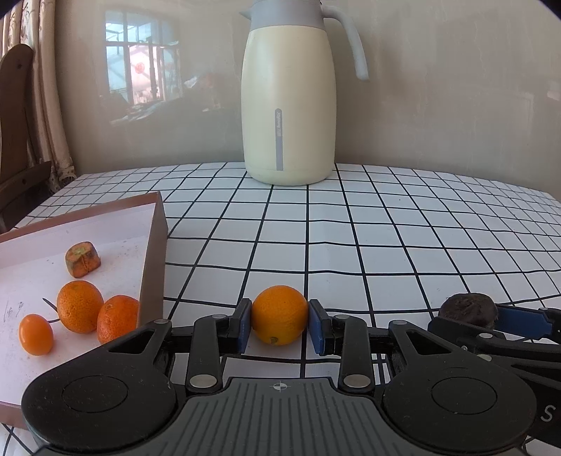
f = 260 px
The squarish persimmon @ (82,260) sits 7 in from the camera.
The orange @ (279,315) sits 5 in from the camera.
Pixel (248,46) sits 10 in from the camera.
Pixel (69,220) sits 8 in from the camera.
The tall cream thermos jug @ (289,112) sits 11 in from the camera.
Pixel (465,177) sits 15 in from the camera.
